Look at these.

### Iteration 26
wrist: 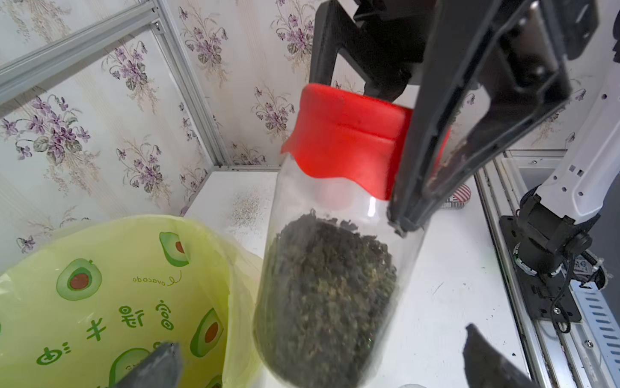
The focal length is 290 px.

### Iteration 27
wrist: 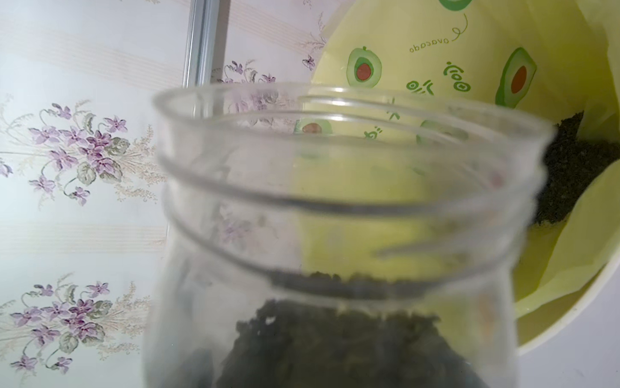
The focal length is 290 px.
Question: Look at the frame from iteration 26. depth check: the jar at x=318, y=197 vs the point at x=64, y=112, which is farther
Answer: The point at x=64, y=112.

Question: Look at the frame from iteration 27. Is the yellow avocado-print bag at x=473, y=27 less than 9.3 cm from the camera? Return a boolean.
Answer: False

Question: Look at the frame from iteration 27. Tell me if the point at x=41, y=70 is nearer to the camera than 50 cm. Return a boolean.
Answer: True

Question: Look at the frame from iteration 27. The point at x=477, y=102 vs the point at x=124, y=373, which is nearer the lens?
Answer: The point at x=477, y=102.

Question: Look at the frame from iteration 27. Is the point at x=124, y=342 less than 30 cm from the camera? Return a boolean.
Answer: False

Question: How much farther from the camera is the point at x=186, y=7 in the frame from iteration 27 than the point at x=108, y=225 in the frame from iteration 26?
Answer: 12.2 cm.

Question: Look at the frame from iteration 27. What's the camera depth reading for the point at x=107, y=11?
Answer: 37.9 cm.

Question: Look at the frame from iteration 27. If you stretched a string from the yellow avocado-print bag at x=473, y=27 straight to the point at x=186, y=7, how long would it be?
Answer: 38.3 cm.

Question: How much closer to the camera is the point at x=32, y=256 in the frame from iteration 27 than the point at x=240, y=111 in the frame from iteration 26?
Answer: 44.1 cm.

